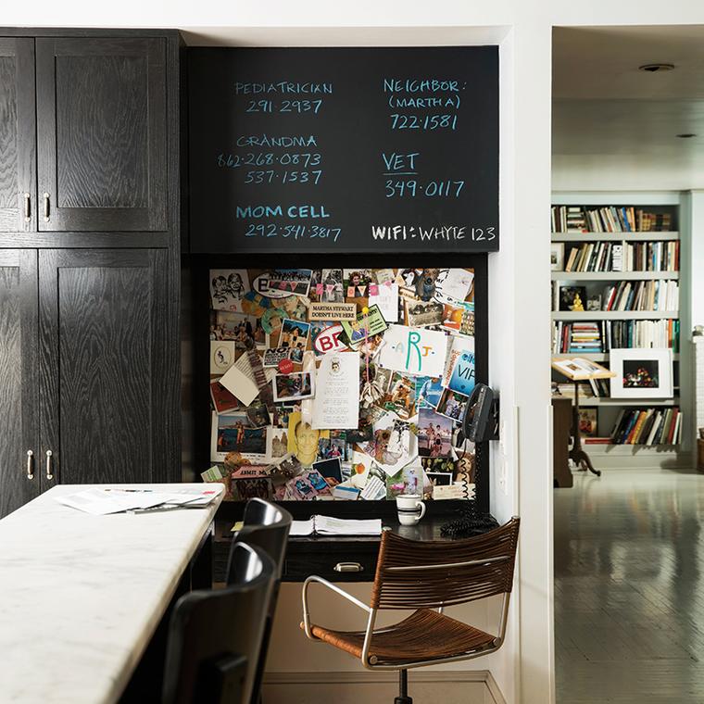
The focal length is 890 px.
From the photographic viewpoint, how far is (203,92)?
11.0 ft

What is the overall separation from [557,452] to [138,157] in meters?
5.52

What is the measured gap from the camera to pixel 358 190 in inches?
132

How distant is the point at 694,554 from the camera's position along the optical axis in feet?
19.1

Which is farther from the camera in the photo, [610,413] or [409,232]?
[610,413]

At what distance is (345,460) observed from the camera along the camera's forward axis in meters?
3.60

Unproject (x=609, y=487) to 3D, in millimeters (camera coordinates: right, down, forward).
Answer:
(2451, 1289, 8445)

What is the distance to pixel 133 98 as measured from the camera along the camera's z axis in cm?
312

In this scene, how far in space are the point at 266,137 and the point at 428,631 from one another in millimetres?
1862

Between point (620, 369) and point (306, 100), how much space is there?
7098 mm

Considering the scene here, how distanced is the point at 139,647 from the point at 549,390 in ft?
7.59

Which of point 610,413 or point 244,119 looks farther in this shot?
point 610,413

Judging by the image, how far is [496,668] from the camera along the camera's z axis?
3.40 metres

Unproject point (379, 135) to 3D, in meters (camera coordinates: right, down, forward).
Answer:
(0.10, -0.82, 3.35)

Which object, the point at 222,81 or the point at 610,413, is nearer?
the point at 222,81

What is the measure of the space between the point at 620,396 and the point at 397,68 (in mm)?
7004

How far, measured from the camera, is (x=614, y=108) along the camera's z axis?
5.78 m

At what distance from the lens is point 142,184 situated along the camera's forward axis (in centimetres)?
312

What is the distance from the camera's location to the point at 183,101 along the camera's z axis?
3.26m

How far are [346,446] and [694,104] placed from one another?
357cm

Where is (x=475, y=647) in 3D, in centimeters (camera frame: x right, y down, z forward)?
(37, 88, 264)
